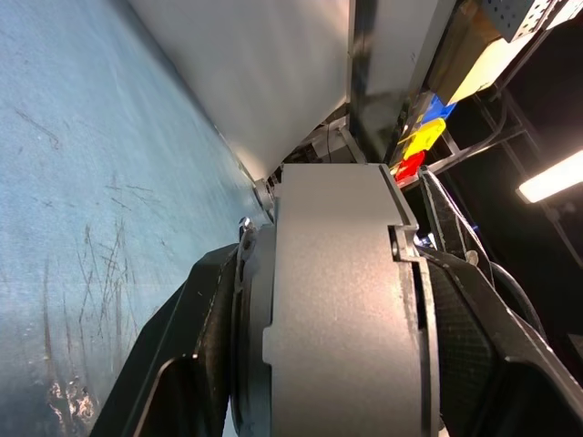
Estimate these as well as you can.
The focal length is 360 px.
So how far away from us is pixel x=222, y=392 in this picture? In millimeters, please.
73 millimeters
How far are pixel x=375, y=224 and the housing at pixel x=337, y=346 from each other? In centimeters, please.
2.7 centimeters
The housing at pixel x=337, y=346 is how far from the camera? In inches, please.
2.5 inches
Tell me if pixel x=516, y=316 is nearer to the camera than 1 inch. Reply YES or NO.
NO
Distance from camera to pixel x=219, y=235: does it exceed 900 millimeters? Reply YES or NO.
NO
